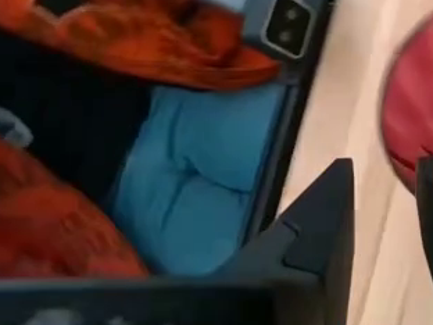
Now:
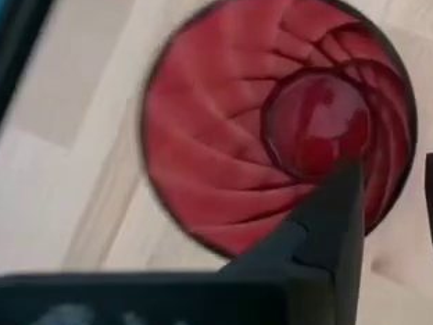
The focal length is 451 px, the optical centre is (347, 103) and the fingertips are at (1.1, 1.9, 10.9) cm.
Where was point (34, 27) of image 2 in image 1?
[296, 121]
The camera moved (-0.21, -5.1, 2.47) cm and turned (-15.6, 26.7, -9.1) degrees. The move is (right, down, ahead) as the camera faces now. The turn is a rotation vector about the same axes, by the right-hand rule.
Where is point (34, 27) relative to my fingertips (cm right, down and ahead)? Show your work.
Match in image 1: (296, 121)
Lens distortion: small
Without the rotation = (296, 121) rotated by (15.6, -26.7, 9.1) degrees = (54, -44)
Disparity in y = -44 − 27 = -71 px
Pixels from centre = -44 − 103 = -147 px
Depth = (focal length × move down − pixels from centre × move ahead) / disparity = (451 × (-5.1) − (-147) × 2.47) / (-71) = (-2300.1 − (-363.09)) / (-71) = -1937.01 / (-71) = 27.3 cm
Right of the camera ≈ -19.2 cm
Down from the camera ≈ -4.7 cm
Offset = (right, down, depth) − fingertips = (-19.2, -4.7, 27.3) − (1.1, 1.9, 10.9) = (-20.3, -6.6, 16.4) cm
If I closed now, would that point be between the fingertips? no
